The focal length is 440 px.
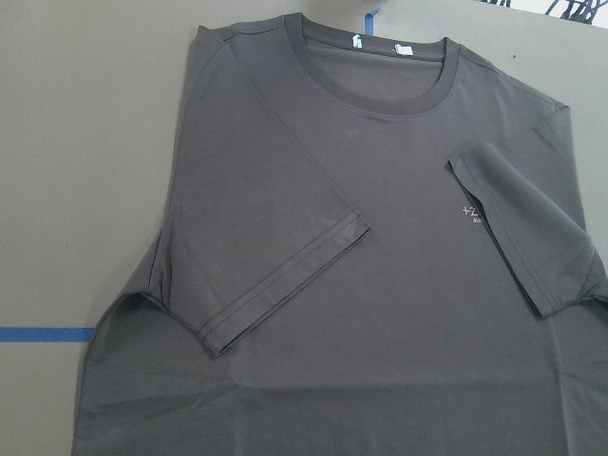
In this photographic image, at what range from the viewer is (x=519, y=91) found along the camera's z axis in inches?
19.78

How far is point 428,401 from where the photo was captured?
13.96 inches

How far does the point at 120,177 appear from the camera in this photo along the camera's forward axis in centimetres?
36.0

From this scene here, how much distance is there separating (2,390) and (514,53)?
59.7 cm

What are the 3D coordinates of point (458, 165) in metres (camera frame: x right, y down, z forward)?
(0.154, -0.065, 0.442)

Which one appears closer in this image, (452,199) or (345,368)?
(345,368)

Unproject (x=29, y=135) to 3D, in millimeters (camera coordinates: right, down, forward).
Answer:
(-221, -77, 354)

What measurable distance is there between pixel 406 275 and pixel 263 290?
12.7cm

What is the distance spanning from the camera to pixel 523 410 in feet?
1.214

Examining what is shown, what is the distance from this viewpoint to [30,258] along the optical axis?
1.061 feet

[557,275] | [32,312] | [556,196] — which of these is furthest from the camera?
[556,196]

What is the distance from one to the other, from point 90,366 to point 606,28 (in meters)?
0.713

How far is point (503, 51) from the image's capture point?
519mm

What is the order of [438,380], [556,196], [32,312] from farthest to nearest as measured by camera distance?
1. [556,196]
2. [438,380]
3. [32,312]

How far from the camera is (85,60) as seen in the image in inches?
15.27

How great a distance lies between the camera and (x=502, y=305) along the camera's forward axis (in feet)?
1.313

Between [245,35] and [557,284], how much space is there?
38.6 centimetres

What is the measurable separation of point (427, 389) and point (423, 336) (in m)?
0.042

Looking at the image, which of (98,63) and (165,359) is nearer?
(165,359)

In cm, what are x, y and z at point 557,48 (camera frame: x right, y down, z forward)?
(31.3, -22.5, 54.5)

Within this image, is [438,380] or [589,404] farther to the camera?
[589,404]

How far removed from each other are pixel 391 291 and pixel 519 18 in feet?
1.330

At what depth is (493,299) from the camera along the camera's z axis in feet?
1.314
